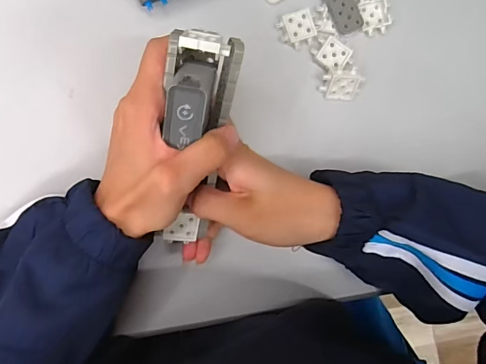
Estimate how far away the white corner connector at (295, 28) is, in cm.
36.4
